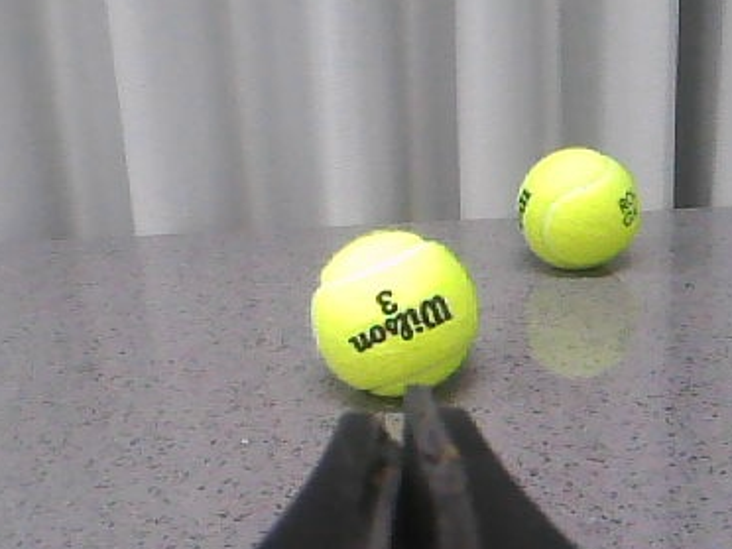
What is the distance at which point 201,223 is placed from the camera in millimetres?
700

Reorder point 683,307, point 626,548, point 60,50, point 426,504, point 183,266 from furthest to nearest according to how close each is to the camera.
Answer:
point 60,50 → point 183,266 → point 683,307 → point 626,548 → point 426,504

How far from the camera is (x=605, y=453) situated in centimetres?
34.6

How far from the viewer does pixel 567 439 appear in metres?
0.358

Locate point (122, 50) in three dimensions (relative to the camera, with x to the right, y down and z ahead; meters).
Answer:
(-0.162, -0.149, 0.647)

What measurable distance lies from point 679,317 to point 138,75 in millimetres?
390

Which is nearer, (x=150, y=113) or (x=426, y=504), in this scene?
(x=426, y=504)

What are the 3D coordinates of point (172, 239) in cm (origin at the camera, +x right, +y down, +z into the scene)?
(-13.6, -2.5, 68.5)

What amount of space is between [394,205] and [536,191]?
0.177 m

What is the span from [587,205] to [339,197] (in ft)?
0.700

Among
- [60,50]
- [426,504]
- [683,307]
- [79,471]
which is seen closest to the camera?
[426,504]

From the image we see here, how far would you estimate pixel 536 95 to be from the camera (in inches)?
26.09

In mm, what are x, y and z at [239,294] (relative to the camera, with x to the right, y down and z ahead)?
(-72, 11, 552)

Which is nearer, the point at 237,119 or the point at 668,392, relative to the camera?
the point at 668,392

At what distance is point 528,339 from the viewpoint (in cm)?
45.5

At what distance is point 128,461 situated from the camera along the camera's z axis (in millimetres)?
371

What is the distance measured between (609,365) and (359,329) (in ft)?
0.394

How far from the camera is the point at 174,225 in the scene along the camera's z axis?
2.272 feet

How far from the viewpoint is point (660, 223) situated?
63.4 centimetres

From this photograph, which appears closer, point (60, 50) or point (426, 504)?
point (426, 504)

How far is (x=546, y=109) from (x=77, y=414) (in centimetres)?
39.5

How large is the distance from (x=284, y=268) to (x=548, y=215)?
17.0 cm

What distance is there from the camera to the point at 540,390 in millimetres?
400
